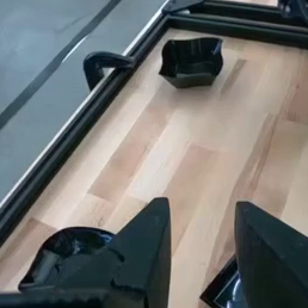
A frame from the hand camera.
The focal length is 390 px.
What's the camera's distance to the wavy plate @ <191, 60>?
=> 56.7 cm.
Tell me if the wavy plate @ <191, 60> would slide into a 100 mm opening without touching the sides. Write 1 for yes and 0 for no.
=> 1
